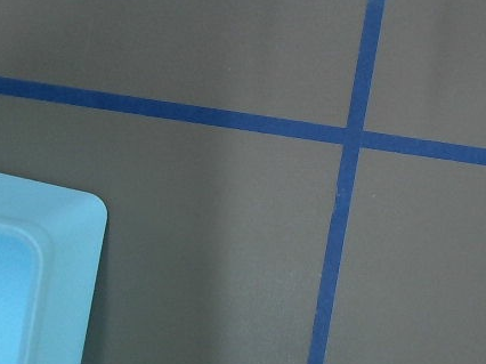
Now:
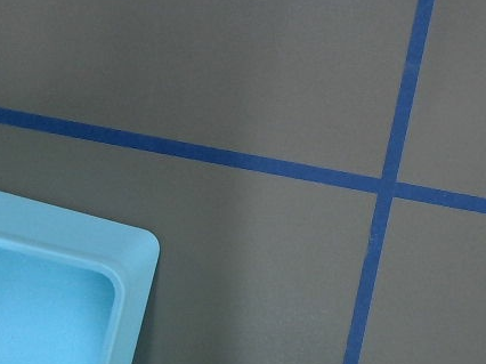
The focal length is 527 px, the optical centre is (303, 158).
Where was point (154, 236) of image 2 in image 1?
[100, 200]
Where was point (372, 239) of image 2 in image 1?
[339, 194]
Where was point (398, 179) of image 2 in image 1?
[365, 128]
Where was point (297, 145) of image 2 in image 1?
[252, 94]
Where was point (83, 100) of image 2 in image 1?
[13, 53]
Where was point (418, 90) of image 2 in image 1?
[383, 28]
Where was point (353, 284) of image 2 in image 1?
[320, 244]
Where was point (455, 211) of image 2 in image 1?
[429, 161]
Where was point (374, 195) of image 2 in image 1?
[340, 146]
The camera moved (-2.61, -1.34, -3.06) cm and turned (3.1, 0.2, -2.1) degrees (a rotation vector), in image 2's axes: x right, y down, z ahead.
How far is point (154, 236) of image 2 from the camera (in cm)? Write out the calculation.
Match in image 1: (100, 200)
Lens distortion: small
With the camera's turn undone = (100, 200) rotated by (-3.1, -0.2, 2.1) degrees = (95, 221)
Disparity in x = 95 − 154 = -59 px
Pixels from centre = 95 − 303 = -208 px
Depth = (focal length × move right − pixels from centre × move ahead) ÷ disparity = (527 × (-2.61) − (-208) × (-3.06)) ÷ (-59) = (-1375.47 − 636.48) ÷ (-59) = -2011.95 ÷ (-59) = 34.1 cm
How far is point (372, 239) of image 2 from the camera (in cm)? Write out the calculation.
Match in image 1: (339, 194)
Lens distortion: small
With the camera's turn undone = (339, 194) rotated by (-3.1, -0.2, 2.1) degrees = (335, 224)
Disparity in x = 335 − 372 = -37 px
Pixels from centre = 335 − 303 = 32 px
Depth = (focal length × move right − pixels from centre × move ahead) ÷ disparity = (527 × (-2.61) − 32 × (-3.06)) ÷ (-37) = (-1375.47 − (-97.92)) ÷ (-37) = -1277.55 ÷ (-37) = 34.5 cm
